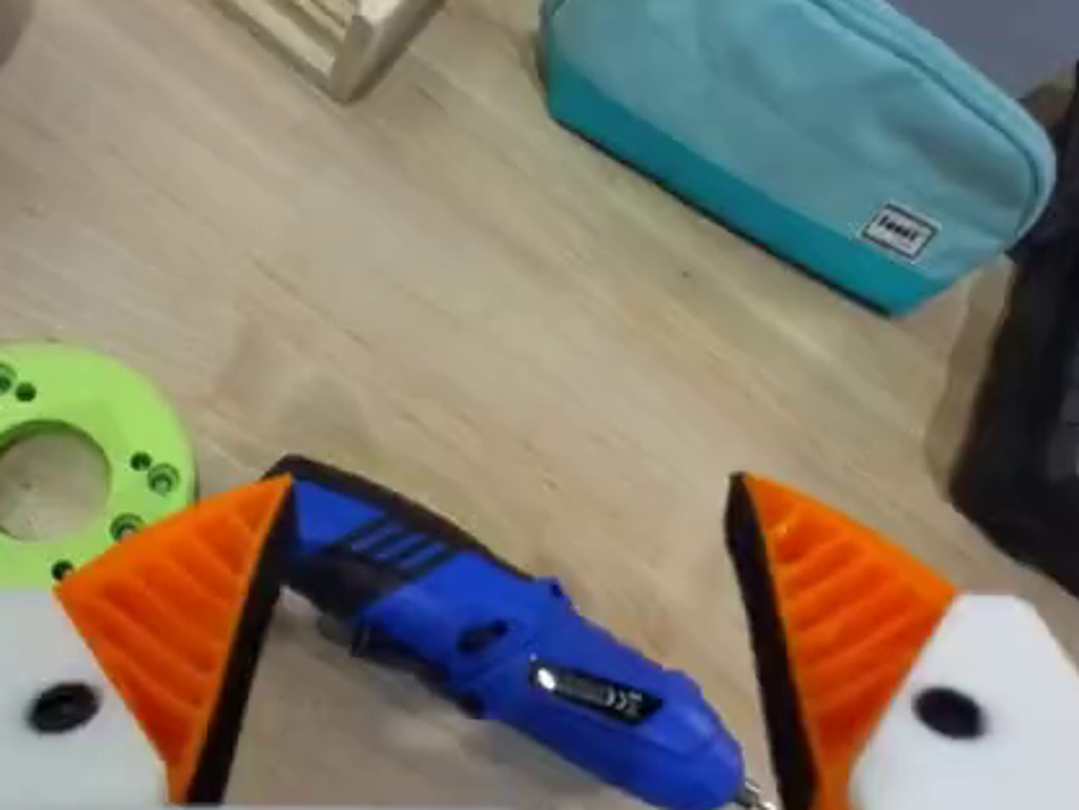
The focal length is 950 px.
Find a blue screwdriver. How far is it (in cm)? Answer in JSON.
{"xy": [443, 614], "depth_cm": 30.8}
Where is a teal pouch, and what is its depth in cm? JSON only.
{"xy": [790, 102], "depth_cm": 37.8}
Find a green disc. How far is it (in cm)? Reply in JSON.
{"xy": [19, 392], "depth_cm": 29.1}
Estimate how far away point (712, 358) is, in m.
0.417
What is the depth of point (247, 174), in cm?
35.3
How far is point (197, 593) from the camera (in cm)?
14.8
